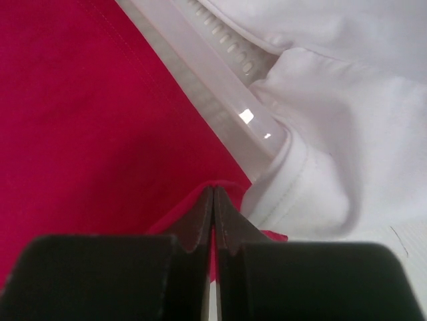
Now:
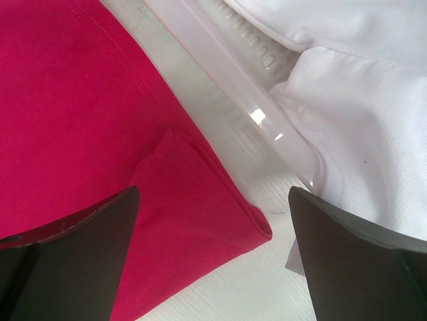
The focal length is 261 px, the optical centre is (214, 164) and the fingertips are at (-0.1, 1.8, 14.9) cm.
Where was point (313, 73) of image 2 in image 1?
[295, 73]
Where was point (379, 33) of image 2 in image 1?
[353, 38]
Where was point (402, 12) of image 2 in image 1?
[374, 19]
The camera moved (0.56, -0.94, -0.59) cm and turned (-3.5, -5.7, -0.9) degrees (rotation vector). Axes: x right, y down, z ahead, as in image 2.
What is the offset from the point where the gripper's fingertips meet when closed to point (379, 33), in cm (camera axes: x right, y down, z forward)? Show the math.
Match in image 1: (353, 38)
Lens distortion: small
Without the rotation = (353, 38) rotated by (3.5, 5.7, 0.9) degrees = (396, 12)
Disparity in y = 12 − 33 = -21 px
Pixels from centre = 12 − 164 = -152 px
Depth = (focal length × move down − pixels from centre × move ahead) ÷ disparity = (261 × (-0.94) − (-152) × (-0.59)) ÷ (-21) = (-245.34 − 89.68) ÷ (-21) = -335.02 ÷ (-21) = 16.0 cm
Right of the camera ≈ 10.3 cm
Down from the camera ≈ -8.1 cm
From the fingertips = (right, down, depth) − fingertips = (10.3, -8.1, 16.0) − (-0.1, 1.8, 14.9) = (10.4, -9.9, 1.1) cm
Would the fingertips close on that exact spot? no
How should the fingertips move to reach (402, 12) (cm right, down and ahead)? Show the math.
Match in image 1: (374, 19)
Lens distortion: small
Without the rotation = (374, 19) rotated by (3.5, 5.7, 0.9) degrees = (422, -11)
Disparity in y = -11 − 12 = -23 px
Pixels from centre = -11 − 164 = -175 px
Depth = (focal length × move down − pixels from centre × move ahead) ÷ disparity = (261 × (-0.94) − (-175) × (-0.59)) ÷ (-23) = (-245.34 − 103.25) ÷ (-23) = -348.59 ÷ (-23) = 15.2 cm
Right of the camera = (x − centre x) × depth ÷ focal length = (402 − 214) × 15.2 ÷ 261 = 10.9 cm
Down from the camera = (y − centre y) × depth ÷ focal length = (12 − 164) × 15.2 ÷ 261 = -8.9 cm
From the fingertips = (right, down, depth) − fingertips = (10.9, -8.9, 15.2) − (-0.1, 1.8, 14.9) = (11.0, -10.7, 0.3) cm
Would the fingertips close on that exact spot? no
